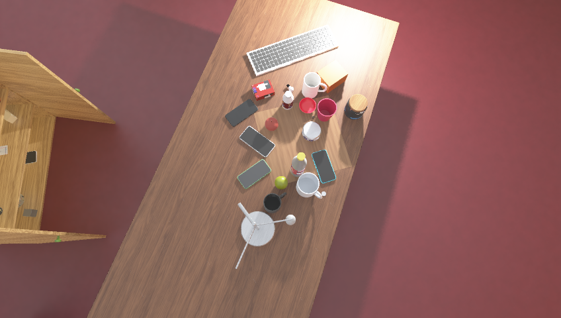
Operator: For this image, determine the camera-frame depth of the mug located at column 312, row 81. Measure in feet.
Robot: 5
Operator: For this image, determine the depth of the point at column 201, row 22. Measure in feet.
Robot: 8
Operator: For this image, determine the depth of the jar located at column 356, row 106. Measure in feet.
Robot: 5
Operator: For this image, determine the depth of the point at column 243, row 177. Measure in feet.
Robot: 5
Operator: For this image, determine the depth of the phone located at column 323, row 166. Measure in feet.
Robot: 5
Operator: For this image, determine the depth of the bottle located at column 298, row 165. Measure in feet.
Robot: 4
